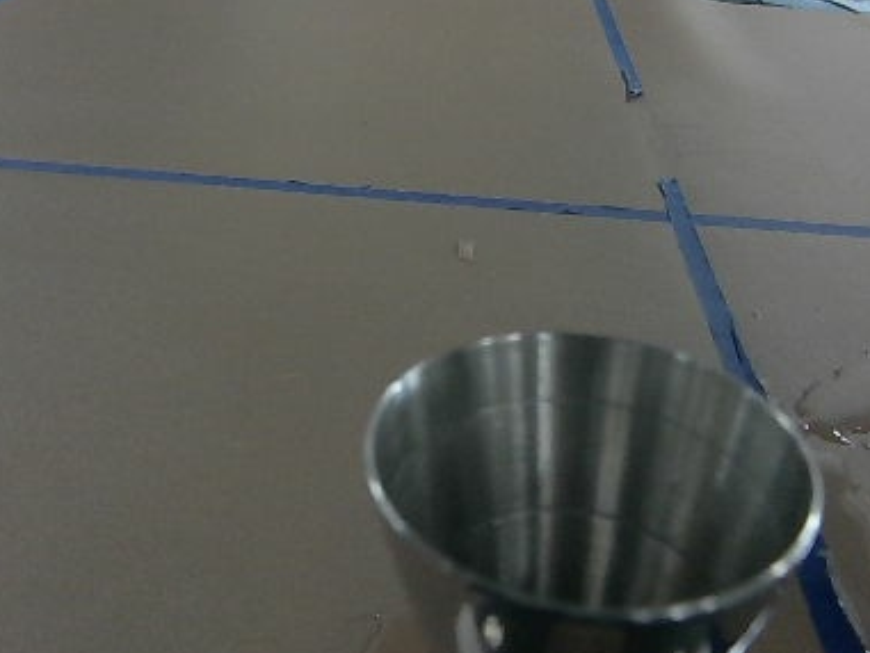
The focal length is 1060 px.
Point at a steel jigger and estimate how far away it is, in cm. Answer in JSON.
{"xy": [594, 505], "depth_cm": 20.8}
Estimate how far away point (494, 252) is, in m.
0.41
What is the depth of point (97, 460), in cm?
28.5
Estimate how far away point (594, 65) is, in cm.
64.3
